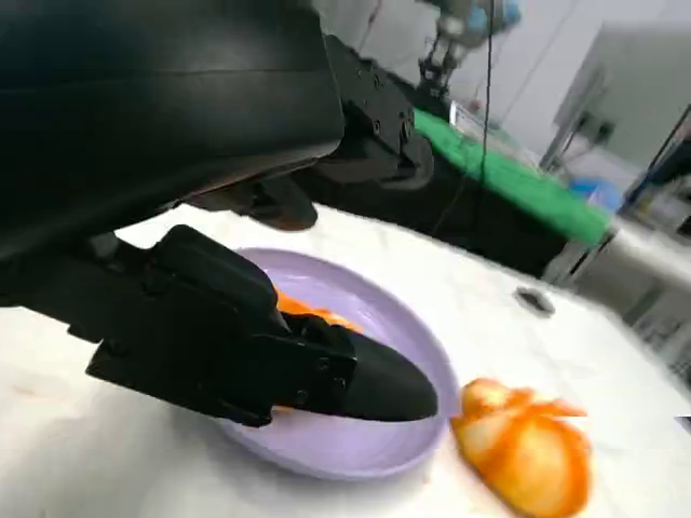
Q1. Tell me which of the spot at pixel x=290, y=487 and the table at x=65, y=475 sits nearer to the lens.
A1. table at x=65, y=475

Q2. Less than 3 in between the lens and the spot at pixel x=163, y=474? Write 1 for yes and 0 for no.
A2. 0

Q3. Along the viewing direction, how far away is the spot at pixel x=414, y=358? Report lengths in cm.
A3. 33.5

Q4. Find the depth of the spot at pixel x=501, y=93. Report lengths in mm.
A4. 1931

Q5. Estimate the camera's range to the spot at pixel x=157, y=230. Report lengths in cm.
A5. 35.2

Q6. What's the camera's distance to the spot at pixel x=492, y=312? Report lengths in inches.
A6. 19.2

